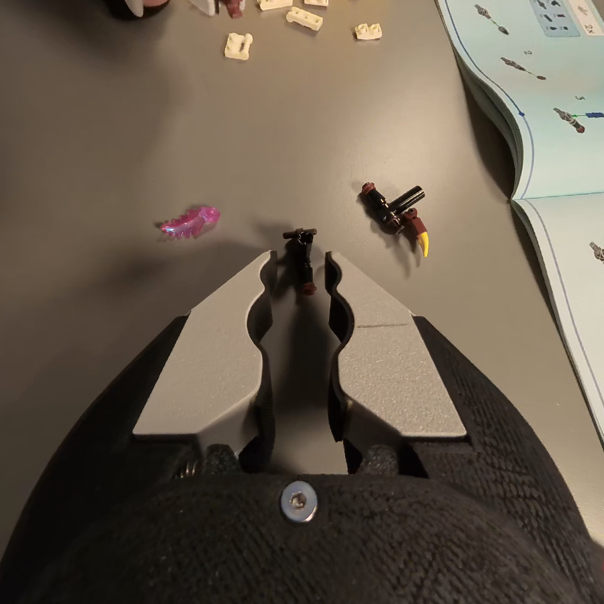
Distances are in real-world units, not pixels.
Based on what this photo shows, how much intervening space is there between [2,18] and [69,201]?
0.134 metres

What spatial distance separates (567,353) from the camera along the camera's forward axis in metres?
0.156

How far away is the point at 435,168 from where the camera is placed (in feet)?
0.576

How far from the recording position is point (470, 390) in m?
0.074

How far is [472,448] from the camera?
6.3 cm

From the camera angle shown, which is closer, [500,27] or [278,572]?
[278,572]

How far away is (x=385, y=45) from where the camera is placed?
0.195 meters

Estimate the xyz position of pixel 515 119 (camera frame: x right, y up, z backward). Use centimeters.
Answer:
(11.5, 9.9, -16.4)

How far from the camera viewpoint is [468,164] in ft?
0.585

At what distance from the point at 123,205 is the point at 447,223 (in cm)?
16.8

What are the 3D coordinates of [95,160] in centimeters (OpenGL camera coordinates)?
(-10.7, 7.4, -15.8)

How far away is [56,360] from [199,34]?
0.201 meters

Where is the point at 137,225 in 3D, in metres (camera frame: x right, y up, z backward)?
(-0.081, 0.039, -0.152)

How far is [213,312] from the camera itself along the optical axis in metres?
0.097

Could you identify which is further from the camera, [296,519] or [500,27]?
[500,27]

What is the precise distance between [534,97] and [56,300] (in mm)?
272

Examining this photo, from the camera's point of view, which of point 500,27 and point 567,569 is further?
point 500,27

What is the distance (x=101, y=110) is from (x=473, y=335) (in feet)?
0.747

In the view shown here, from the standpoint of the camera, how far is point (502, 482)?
5.8 cm

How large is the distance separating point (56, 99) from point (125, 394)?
186mm

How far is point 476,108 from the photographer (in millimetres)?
189
